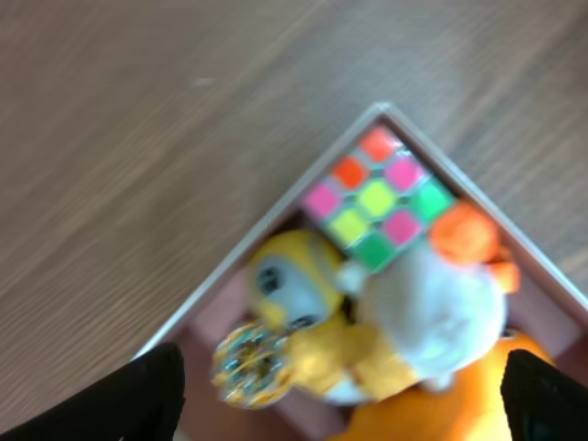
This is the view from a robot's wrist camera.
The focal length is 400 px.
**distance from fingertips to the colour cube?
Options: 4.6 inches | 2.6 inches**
4.6 inches

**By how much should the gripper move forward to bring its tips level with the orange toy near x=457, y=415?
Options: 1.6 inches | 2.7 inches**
2.7 inches

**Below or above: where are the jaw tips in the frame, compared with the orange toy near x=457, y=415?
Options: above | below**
above

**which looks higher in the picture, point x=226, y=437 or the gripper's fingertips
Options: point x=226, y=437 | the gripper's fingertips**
the gripper's fingertips

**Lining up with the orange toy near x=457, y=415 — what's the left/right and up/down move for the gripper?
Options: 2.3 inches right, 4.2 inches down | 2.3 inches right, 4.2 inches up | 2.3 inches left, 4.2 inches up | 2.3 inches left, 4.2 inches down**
2.3 inches right, 4.2 inches down

